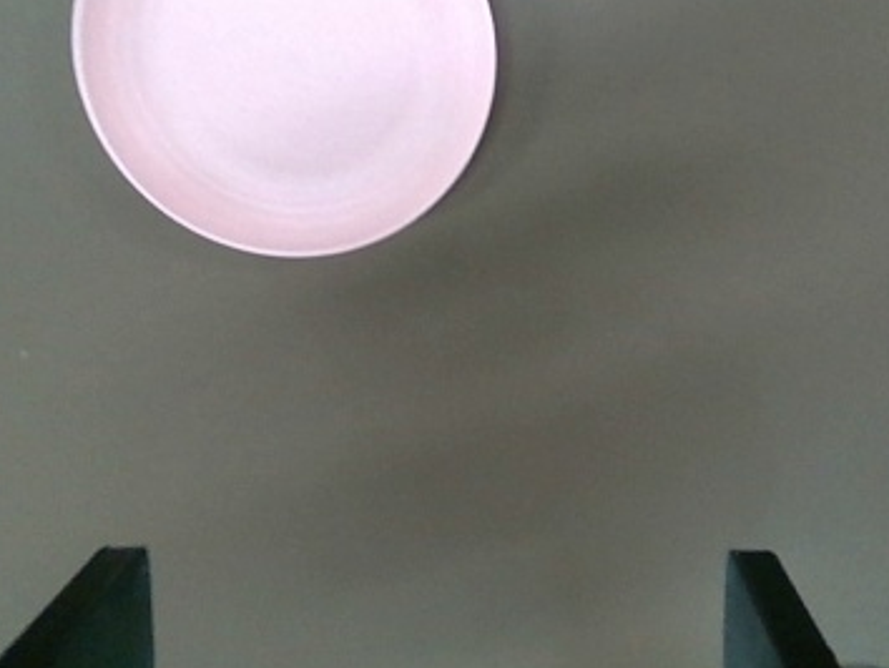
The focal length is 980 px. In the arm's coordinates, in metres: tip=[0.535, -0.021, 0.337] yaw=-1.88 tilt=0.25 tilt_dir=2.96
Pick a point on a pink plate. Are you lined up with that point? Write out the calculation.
Pink plate: at (285, 41)
Where the gripper would land: (457, 110)
Error right in the picture ≈ -0.082 m
Error up in the picture ≈ 0.033 m
Picture right, in the arm's axes = (cos(yaw), sin(yaw)) = (cos(-1.88), sin(-1.88)) = (-0.304, -0.953)
Picture up, in the arm's axes = (-sin(yaw), cos(yaw)) = (0.953, -0.304)
Move = error right × picture right + error up × picture up = -0.082 × (-0.304, -0.953) + 0.033 × (0.953, -0.304) = (0.056, 0.068) m
Goal = tip + move = (0.535, -0.021) + (0.056, 0.068) = (0.591, 0.047) m
Distance to move = √(0.056² + 0.068²) = 0.088 m
Lined up (within 0.02 m)? 0.088 ≥ 0.02, so no
